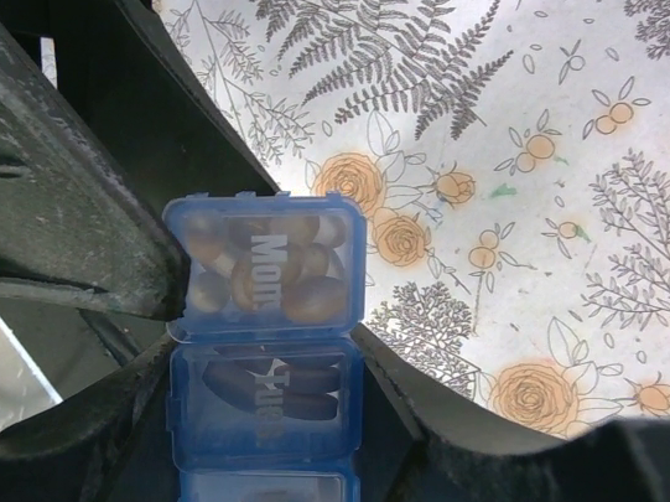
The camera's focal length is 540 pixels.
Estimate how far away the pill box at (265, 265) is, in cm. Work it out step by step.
True size ≈ 3.0 cm
Opposite edges: (264, 198), (268, 339)
Apparent size = √((268 − 264)² + (339 − 198)²) = 141 px
Depth = focal length × true size / apparent size = 540 × 3.0 / 141 = 11.5 cm
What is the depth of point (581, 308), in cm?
26.2
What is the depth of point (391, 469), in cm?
8.5
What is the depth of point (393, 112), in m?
0.29
